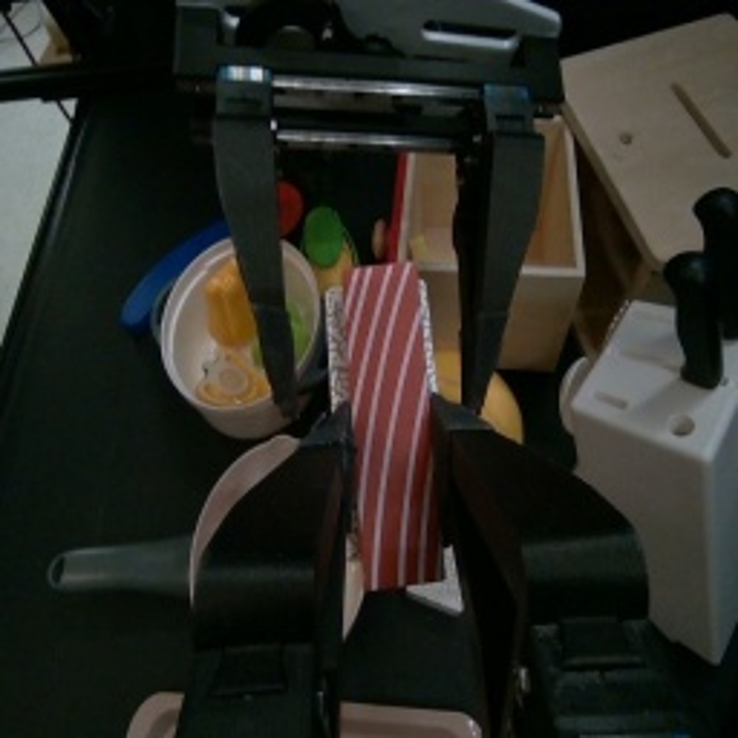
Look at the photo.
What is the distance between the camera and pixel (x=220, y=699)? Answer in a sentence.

From where the picture was taken, pixel (x=220, y=699) is about 68 mm away.

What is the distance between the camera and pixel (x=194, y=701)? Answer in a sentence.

From where the picture was taken, pixel (x=194, y=701) is about 68 mm away.

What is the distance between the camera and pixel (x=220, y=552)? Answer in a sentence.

From where the picture was taken, pixel (x=220, y=552) is about 77 mm away.

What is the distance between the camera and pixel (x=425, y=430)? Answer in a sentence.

From where the picture was taken, pixel (x=425, y=430) is about 132 mm away.

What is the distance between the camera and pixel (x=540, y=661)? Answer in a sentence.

From where the picture was taken, pixel (x=540, y=661) is about 71 mm away.

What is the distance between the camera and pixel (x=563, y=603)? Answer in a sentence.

From where the picture was taken, pixel (x=563, y=603) is about 71 mm away.

